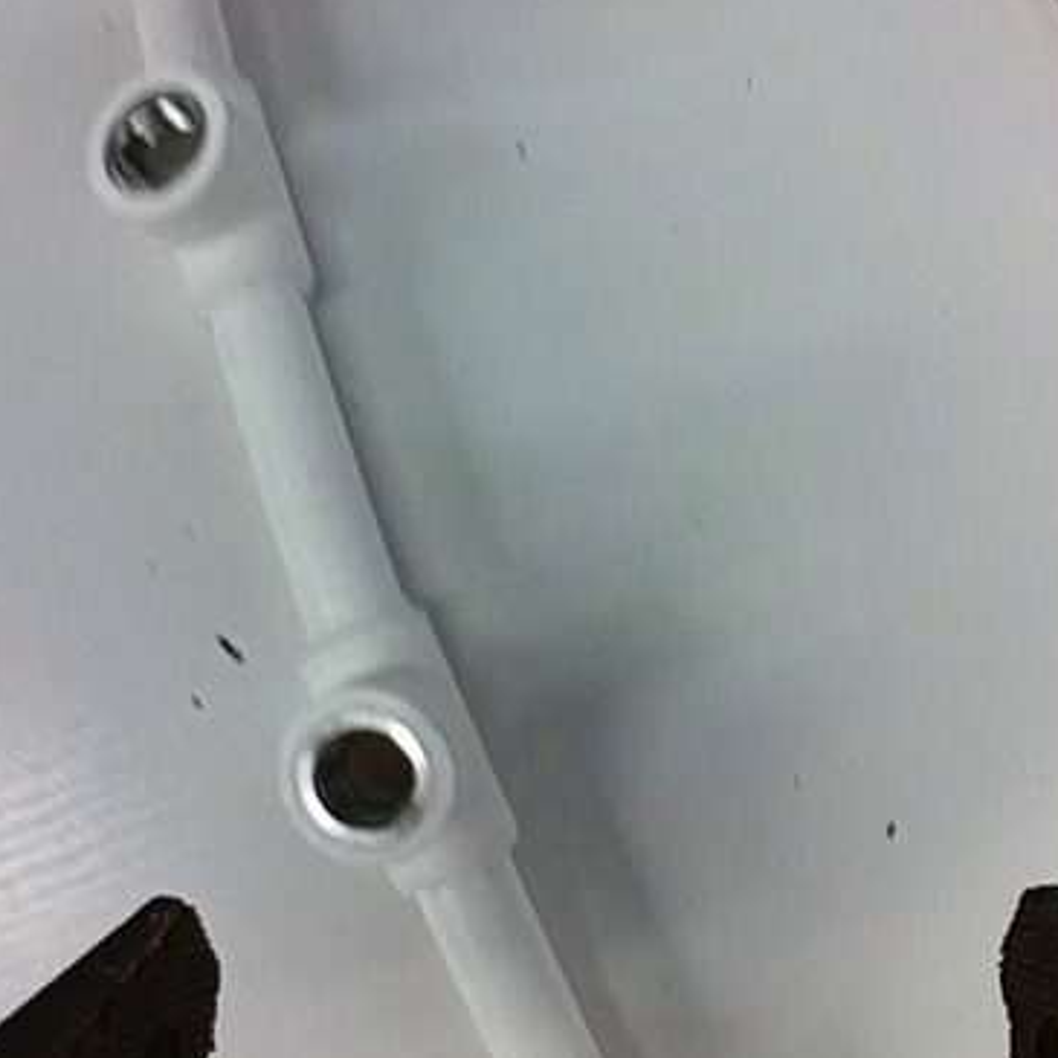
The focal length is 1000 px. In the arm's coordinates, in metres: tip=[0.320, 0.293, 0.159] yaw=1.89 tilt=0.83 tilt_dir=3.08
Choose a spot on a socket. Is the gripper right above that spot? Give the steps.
Socket: at (363, 772)
Where the gripper would land: (427, 849)
Gap right in the image: about -0.013 m
Gap up in the image: about 0.015 m
Image right, in the arm's axes = (cos(yaw), sin(yaw)) = (cos(1.89), sin(1.89)) = (-0.314, 0.949)
Image up, in the arm's axes = (-sin(yaw), cos(yaw)) = (-0.949, -0.314)
Move = gap right * image right + gap up * image up = -0.013 * (-0.314, 0.949) + 0.015 * (-0.949, -0.314) = (-0.010, -0.017) m
Goal = tip + move = (0.320, 0.293) + (-0.010, -0.017) = (0.310, 0.276) m
Distance to move = sqrt((-0.010)^2 + (-0.017)^2) = 0.01972 m
Lined up (within 0.02 m)? 0.01972 < 0.02, so yes
